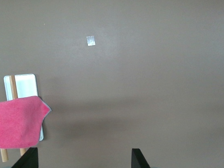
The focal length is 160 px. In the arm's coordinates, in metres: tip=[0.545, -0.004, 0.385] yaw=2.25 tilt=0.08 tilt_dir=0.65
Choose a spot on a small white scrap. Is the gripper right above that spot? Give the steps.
Small white scrap: at (91, 41)
Where the gripper would land: (93, 90)
Error right in the image ~ -0.003 m
Error up in the image ~ 0.166 m
Image right, in the arm's axes = (cos(yaw), sin(yaw)) = (cos(2.25), sin(2.25)) = (-0.628, 0.778)
Image up, in the arm's axes = (-sin(yaw), cos(yaw)) = (-0.778, -0.628)
Move = error right * image right + error up * image up = -0.003 * (-0.628, 0.778) + 0.166 * (-0.778, -0.628) = (-0.127, -0.107) m
Goal = tip + move = (0.545, -0.004) + (-0.127, -0.107) = (0.418, -0.111) m
Length of the move = sqrt((-0.127)**2 + (-0.107)**2) = 0.166 m
Lined up (within 0.02 m)? 0.166 >= 0.02, so no
